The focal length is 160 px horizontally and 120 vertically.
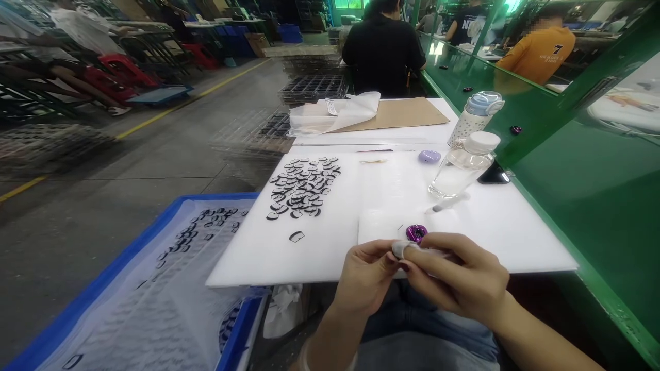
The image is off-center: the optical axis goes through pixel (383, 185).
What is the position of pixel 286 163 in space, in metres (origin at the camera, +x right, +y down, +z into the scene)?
(-0.257, -0.078, 0.432)

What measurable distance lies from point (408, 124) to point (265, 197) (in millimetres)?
542

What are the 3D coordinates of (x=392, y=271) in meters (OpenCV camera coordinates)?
(0.009, 0.122, 0.175)

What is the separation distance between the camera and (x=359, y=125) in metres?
0.585

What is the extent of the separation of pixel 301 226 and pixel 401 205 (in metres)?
0.197

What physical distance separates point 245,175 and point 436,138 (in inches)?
42.35

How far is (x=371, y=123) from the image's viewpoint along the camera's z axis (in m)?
0.600

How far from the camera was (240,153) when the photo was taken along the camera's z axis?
0.851m

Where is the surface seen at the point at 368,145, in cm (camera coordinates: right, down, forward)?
(-4.5, -16.2, 50.4)

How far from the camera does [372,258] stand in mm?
193

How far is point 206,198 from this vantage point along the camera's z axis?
576 millimetres

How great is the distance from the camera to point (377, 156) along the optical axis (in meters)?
0.452

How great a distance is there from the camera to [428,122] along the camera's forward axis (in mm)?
608

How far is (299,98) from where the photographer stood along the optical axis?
42.11 inches

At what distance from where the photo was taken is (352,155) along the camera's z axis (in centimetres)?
45.5
